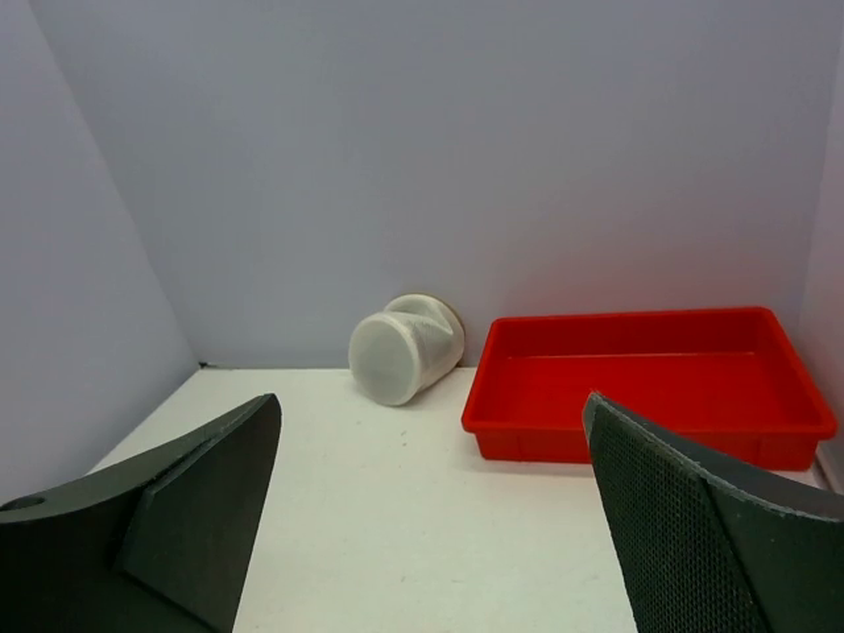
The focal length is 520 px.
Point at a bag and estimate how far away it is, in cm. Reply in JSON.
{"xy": [404, 350], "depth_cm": 84.9}
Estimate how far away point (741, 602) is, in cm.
7.2
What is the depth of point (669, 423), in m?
0.725
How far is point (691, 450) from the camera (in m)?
0.097
